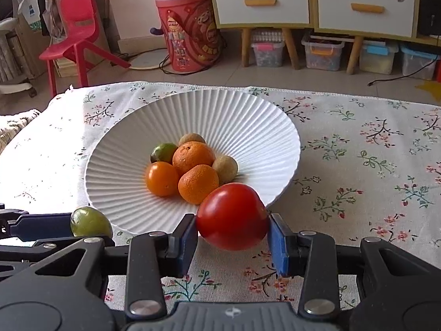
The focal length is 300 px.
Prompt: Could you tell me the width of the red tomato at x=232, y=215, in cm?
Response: Roughly 3.1 centimeters.

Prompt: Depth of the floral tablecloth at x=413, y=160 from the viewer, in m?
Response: Approximately 0.284 meters.

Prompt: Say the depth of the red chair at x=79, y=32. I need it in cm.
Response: The depth is 130.0 centimeters.

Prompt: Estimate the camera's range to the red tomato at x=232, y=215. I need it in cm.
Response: Roughly 12.6 centimeters.

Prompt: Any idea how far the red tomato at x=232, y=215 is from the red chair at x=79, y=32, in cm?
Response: roughly 155.4 centimeters

